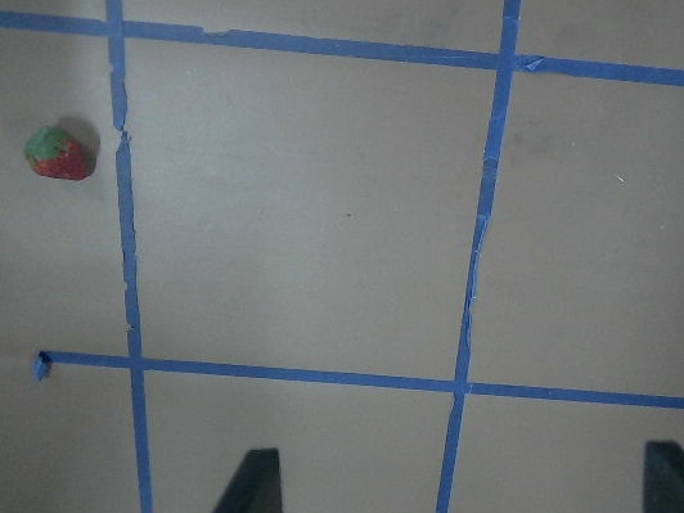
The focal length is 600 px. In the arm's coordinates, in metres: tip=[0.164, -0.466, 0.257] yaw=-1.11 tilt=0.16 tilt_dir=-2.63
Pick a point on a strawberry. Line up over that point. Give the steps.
Strawberry: at (55, 154)
Where the gripper would land: (430, 228)
Gap right in the picture: about -0.229 m
Gap up in the picture: about 0.061 m
Picture right, in the arm's axes = (cos(yaw), sin(yaw)) = (cos(-1.11), sin(-1.11)) = (0.445, -0.896)
Picture up, in the arm's axes = (-sin(yaw), cos(yaw)) = (0.896, 0.445)
Move = gap right * picture right + gap up * picture up = -0.229 * (0.445, -0.896) + 0.061 * (0.896, 0.445) = (-0.047, 0.232) m
New position = tip + move = (0.164, -0.466) + (-0.047, 0.232) = (0.117, -0.234) m
Length of the move = sqrt((-0.047)^2 + 0.232^2) = 0.237 m
Lined up to begin with (within 0.02 m)? 0.237 >= 0.02, so no
